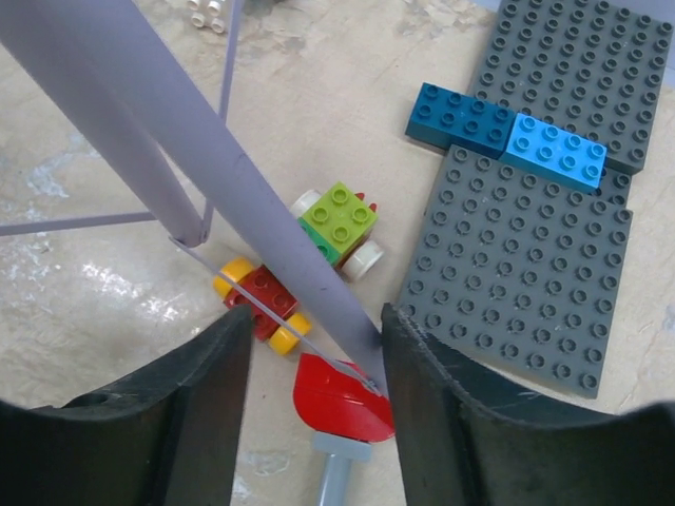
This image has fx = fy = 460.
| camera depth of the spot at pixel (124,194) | 30.1cm |
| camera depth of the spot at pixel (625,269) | 31.6cm |
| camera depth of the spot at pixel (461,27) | 36.3cm |
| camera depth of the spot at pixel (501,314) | 27.5cm |
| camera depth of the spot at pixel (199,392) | 8.2cm |
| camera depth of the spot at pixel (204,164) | 9.2cm |
